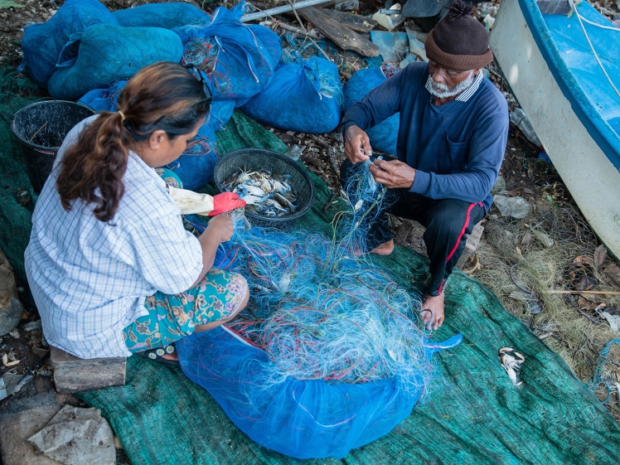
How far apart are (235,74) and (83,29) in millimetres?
1109

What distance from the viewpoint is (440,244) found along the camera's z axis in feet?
9.46

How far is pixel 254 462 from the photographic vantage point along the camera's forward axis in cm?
236

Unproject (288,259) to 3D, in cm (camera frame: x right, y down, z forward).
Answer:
(-13, 16, 304)

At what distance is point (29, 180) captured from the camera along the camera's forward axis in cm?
333

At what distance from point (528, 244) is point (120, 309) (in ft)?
10.4

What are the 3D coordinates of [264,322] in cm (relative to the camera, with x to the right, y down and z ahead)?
(-24, 48, 271)

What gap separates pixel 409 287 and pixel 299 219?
89 centimetres

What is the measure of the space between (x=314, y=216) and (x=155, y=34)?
5.46 feet

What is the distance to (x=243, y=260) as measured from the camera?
300cm

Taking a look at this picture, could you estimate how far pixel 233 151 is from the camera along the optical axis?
3.48 metres

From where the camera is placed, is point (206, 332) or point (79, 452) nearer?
point (79, 452)

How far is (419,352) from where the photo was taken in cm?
278

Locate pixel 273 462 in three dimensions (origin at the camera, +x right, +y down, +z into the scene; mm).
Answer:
(-168, 1063, 2362)

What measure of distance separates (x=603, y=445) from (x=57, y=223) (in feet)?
9.15

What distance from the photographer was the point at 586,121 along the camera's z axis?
151 inches

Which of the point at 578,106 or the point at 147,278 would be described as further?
the point at 578,106

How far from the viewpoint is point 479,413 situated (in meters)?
2.76

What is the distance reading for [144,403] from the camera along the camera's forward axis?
7.95ft

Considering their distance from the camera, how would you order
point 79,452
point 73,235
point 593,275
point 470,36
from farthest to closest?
point 593,275 > point 470,36 > point 79,452 > point 73,235

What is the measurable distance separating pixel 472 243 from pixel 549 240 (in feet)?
3.17

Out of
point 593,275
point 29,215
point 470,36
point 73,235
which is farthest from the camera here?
point 593,275

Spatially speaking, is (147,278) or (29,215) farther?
(29,215)
